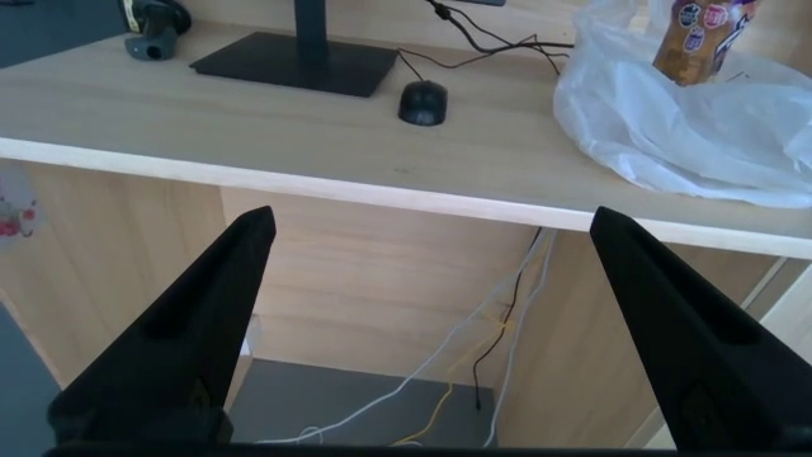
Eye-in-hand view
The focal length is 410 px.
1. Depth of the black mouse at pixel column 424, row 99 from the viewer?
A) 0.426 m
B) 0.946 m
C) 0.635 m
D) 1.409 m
A
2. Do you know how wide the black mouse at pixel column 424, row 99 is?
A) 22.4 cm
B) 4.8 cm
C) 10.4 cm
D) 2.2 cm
B
